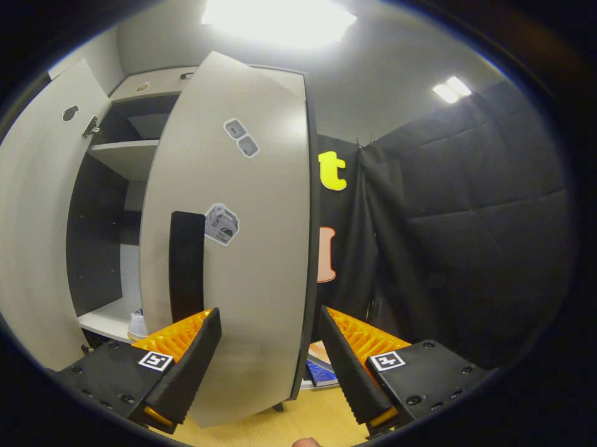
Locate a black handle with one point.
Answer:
[186, 267]

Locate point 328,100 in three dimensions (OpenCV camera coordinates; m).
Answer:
(0.243, -0.954, 1.106)

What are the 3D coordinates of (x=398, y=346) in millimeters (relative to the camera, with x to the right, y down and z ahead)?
(61, 77, 81)

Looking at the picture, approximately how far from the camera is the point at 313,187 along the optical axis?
0.354 metres

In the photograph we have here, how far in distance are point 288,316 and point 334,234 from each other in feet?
2.531

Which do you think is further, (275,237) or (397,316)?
(397,316)

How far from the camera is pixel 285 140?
0.332 meters

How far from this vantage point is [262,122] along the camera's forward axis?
1.016 ft

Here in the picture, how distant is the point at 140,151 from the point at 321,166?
932mm

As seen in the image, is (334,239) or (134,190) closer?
(134,190)

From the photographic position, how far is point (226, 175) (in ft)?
0.881

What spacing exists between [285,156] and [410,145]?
0.880m

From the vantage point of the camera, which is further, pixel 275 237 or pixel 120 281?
pixel 120 281

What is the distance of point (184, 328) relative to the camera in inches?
3.77

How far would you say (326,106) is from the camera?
1.123 m

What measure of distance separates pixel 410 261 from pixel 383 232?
0.245m

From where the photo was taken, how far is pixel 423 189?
775mm

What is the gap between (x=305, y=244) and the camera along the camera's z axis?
0.336 metres
